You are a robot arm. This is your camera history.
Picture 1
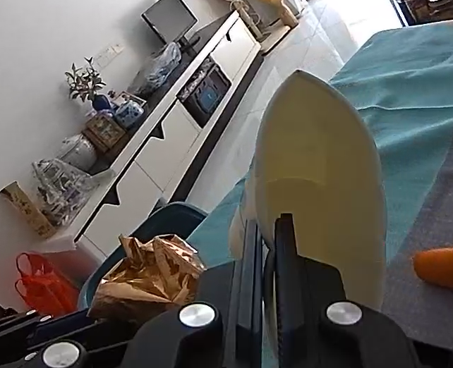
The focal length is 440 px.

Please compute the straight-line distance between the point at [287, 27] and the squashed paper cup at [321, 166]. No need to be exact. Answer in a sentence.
The direct distance between the point at [287, 27] and the squashed paper cup at [321, 166] works out to 333 cm.
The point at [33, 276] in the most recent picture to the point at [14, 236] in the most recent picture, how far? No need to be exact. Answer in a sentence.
Measured point to point, the point at [33, 276] in the most recent picture and the point at [14, 236] in the most recent picture are 28 cm apart.
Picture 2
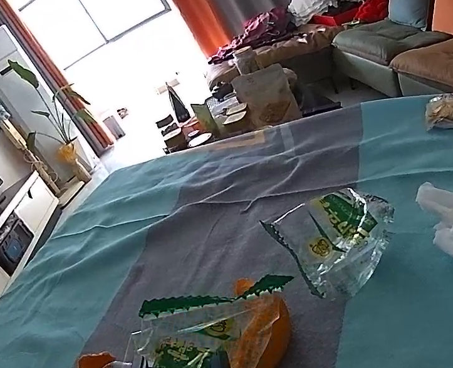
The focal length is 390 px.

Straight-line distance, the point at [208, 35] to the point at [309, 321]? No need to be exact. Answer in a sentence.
The estimated distance from the point at [309, 321] to the point at [208, 35] is 369 cm.
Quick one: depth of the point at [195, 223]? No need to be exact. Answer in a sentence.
The point at [195, 223] is at a depth of 31 cm.
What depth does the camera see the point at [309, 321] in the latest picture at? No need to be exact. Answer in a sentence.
In camera coordinates, the point at [309, 321] in the latest picture has a depth of 18 cm.
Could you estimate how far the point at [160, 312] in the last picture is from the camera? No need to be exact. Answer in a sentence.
The point at [160, 312] in the last picture lies at roughly 12 cm from the camera.
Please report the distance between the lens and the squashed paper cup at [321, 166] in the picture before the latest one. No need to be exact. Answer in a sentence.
The distance between the lens and the squashed paper cup at [321, 166] in the picture before the latest one is 14 cm.
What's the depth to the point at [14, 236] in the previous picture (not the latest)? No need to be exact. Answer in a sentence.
The camera sees the point at [14, 236] in the previous picture (not the latest) at a depth of 183 cm.
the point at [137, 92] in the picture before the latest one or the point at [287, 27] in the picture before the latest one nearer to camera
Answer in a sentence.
From the camera's viewpoint, the closer of the point at [137, 92] in the picture before the latest one and the point at [287, 27] in the picture before the latest one is the point at [137, 92] in the picture before the latest one.
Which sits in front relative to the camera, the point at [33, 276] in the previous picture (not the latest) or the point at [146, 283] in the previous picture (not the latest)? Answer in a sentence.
Between the point at [33, 276] in the previous picture (not the latest) and the point at [146, 283] in the previous picture (not the latest), the one closer to the camera is the point at [146, 283] in the previous picture (not the latest).
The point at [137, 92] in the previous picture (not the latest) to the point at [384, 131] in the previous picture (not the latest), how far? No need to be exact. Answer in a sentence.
The 3D distance between the point at [137, 92] in the previous picture (not the latest) and the point at [384, 131] in the previous picture (not the latest) comes to 229 cm.
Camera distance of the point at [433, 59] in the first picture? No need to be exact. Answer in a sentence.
The camera sees the point at [433, 59] in the first picture at a depth of 34 cm.
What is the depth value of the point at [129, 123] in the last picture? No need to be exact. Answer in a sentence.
Measured from the camera, the point at [129, 123] in the last picture is 413 cm away.
